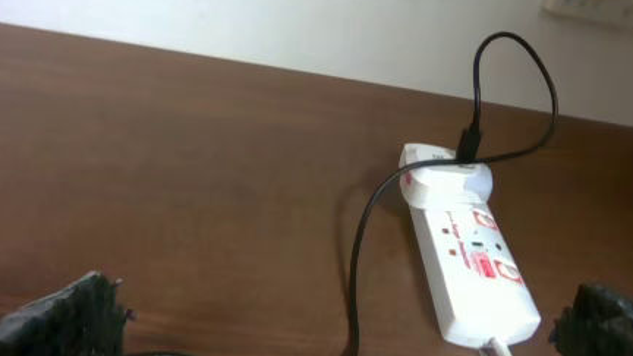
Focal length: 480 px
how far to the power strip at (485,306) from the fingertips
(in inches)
about 9.4 in
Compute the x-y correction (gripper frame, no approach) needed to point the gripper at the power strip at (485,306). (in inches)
right by 3.5 in, down by 6.2 in
